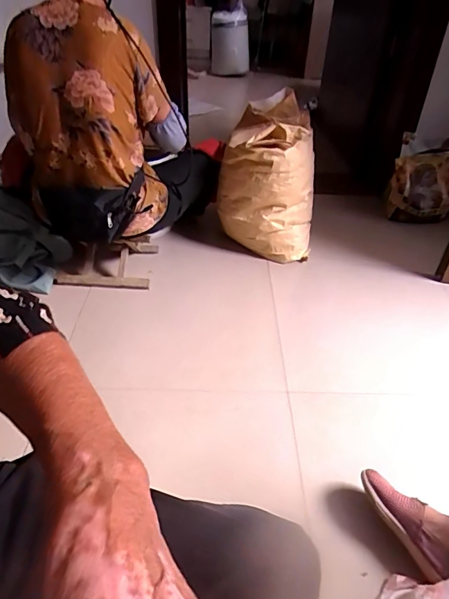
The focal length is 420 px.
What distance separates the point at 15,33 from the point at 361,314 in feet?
4.38

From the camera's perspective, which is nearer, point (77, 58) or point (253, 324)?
point (77, 58)

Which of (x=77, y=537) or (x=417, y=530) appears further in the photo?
(x=417, y=530)

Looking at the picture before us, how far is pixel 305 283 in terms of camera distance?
1575 millimetres

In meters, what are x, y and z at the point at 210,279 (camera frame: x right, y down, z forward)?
(-0.048, -0.066, 1.421)

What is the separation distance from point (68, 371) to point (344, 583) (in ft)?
2.35

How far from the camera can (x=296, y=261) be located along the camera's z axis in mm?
1546

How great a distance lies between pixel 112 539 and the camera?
205 mm

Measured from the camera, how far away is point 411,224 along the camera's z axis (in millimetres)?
1742

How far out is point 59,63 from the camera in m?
1.01

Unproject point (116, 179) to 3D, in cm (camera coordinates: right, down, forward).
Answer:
(-28.8, -32.2, 113.6)

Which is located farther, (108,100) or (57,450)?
(108,100)

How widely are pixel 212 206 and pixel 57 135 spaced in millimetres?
835

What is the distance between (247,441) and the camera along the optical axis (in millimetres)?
982

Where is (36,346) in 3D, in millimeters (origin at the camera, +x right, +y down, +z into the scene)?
(-138, 35, 312)

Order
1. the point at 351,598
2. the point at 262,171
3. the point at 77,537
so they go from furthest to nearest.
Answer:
the point at 262,171
the point at 351,598
the point at 77,537

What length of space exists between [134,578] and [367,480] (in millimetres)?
746

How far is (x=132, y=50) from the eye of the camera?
1068 mm

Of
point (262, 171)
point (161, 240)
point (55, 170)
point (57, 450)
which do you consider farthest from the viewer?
point (161, 240)

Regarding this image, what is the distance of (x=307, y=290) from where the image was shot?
1581 millimetres

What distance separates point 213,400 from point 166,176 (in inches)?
27.31

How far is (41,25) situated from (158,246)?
722mm

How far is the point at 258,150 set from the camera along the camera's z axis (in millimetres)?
1318
